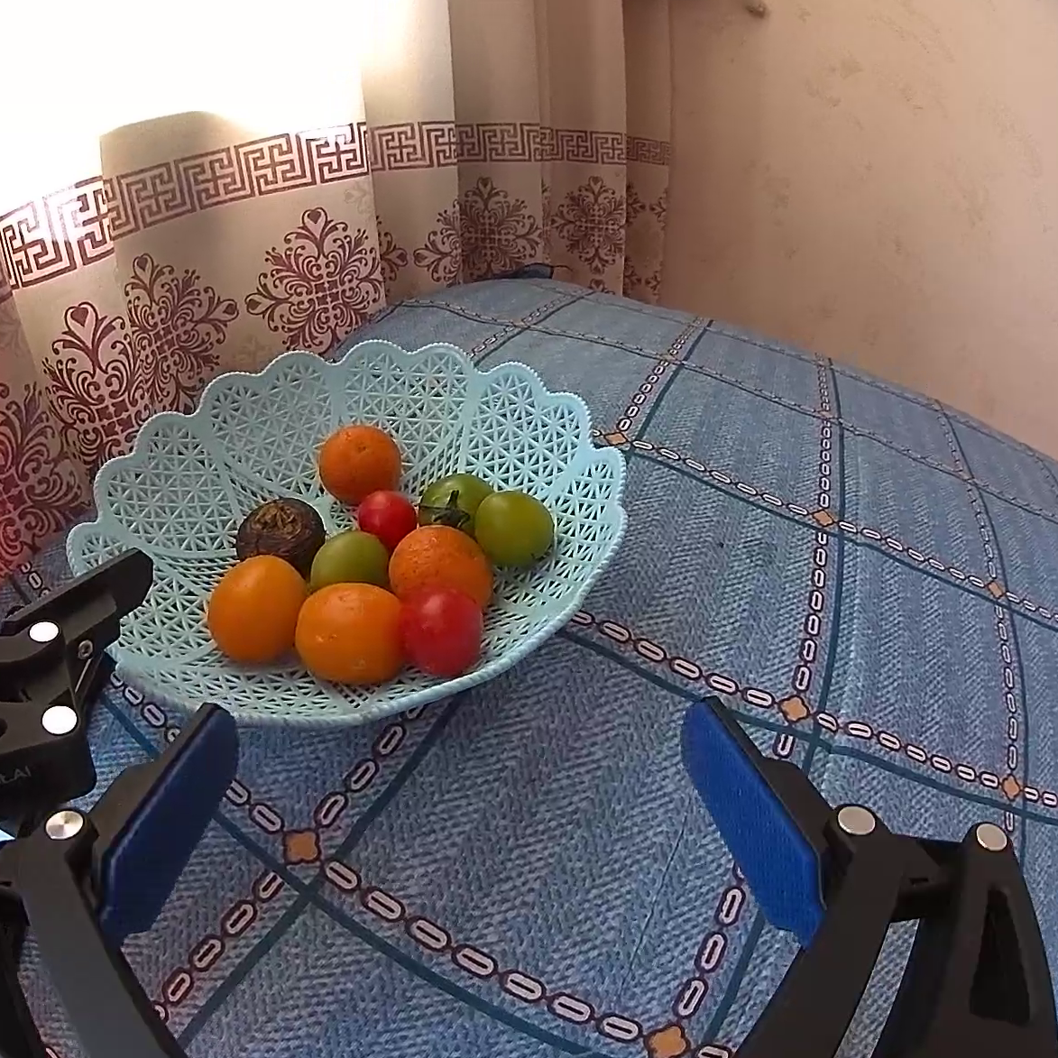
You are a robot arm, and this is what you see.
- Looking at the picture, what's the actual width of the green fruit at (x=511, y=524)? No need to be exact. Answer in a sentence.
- The span of the green fruit at (x=511, y=524) from edge to edge is 29 millimetres.
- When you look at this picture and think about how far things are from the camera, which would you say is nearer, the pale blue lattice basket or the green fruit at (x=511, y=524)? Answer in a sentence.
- Of the pale blue lattice basket and the green fruit at (x=511, y=524), the shallower in depth is the green fruit.
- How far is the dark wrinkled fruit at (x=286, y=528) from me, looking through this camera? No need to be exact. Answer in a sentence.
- The dark wrinkled fruit at (x=286, y=528) appears at a camera distance of 219 millimetres.
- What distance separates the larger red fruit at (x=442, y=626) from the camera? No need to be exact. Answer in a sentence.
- Measured from the camera, the larger red fruit at (x=442, y=626) is 167 millimetres away.
